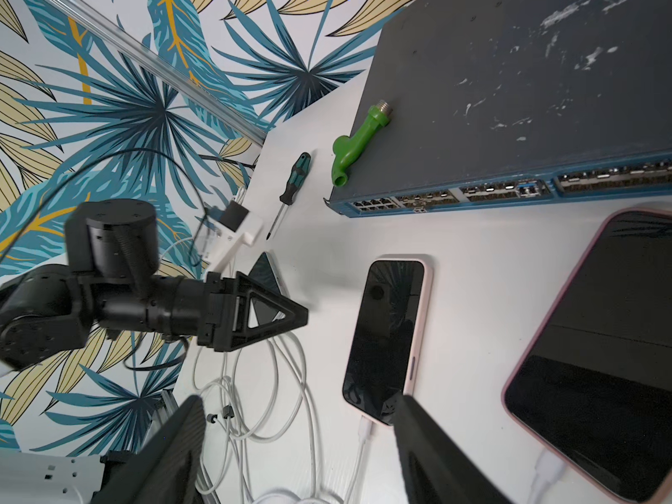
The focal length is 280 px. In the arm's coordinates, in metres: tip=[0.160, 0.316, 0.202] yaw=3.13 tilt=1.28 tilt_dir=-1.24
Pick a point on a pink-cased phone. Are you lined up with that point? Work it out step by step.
Pink-cased phone: pixel (418, 258)
Going straight down, the gripper lands at: (507, 448)
Error right in the image ≈ -0.020 m
Error up in the image ≈ 0.160 m
Image right, in the arm's axes = (cos(yaw), sin(yaw)) = (cos(3.13), sin(3.13)) = (-1.000, 0.012)
Image up, in the arm's axes = (-sin(yaw), cos(yaw)) = (-0.012, -1.000)
Move = error right × image right + error up × image up = -0.020 × (-1.000, 0.012) + 0.160 × (-0.012, -1.000) = (0.018, -0.160) m
New position = tip + move = (0.160, 0.316) + (0.018, -0.160) = (0.178, 0.156) m
Length of the move = √(0.018² + (-0.160)²) = 0.161 m
Lined up (within 0.02 m)? 0.161 ≥ 0.02, so no
